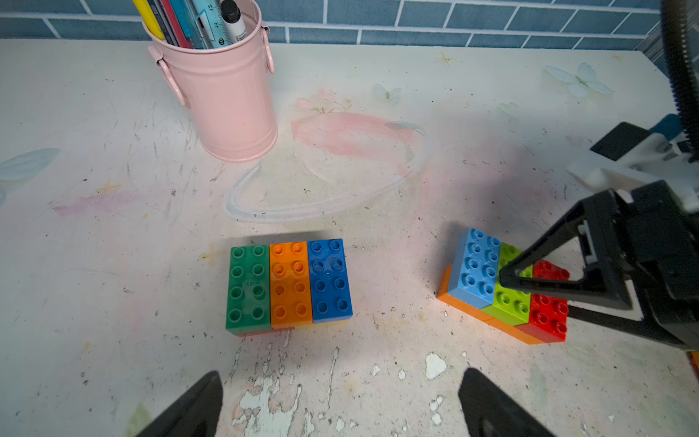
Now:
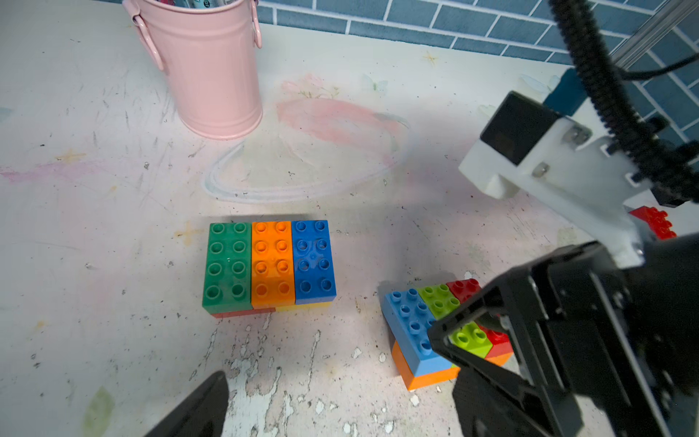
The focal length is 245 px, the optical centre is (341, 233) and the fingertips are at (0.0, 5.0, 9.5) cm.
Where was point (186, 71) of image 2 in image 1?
[205, 104]
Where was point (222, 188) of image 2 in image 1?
[242, 209]
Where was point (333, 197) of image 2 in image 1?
[348, 212]
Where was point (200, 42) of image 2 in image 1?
[217, 77]
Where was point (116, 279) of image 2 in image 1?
[150, 301]
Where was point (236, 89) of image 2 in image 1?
[252, 115]
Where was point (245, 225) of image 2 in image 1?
[264, 248]
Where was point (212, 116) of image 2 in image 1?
[231, 141]
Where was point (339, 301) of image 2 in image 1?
[357, 317]
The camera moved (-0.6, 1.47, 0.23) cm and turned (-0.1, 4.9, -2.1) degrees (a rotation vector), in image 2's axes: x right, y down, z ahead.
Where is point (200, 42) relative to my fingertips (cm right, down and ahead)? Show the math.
Match in image 1: (217, 77)
Lens distortion: small, but non-square pixels can throw off triangulation
Depth ≈ 19.9 cm
Right of the camera ≈ -11.4 cm
Down from the camera ≈ -14.5 cm
Offset = (right, down, depth) - fingertips = (-11.4, -14.5, 19.9) - (0.0, 5.0, 9.5) = (-11.4, -19.5, 10.4) cm
Is that point where the fingertips would close? no
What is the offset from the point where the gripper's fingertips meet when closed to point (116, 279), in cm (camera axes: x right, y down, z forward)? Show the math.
Match in image 1: (150, 301)
Lens distortion: small, but non-square pixels can throw off triangulation
Depth ≈ 20.5 cm
Right of the camera ≈ -18.8 cm
Down from the camera ≈ 3.5 cm
Offset = (right, down, depth) - fingertips = (-18.8, 3.5, 20.5) - (0.0, 5.0, 9.5) = (-18.8, -1.5, 11.0) cm
Is that point where the fingertips would close? no
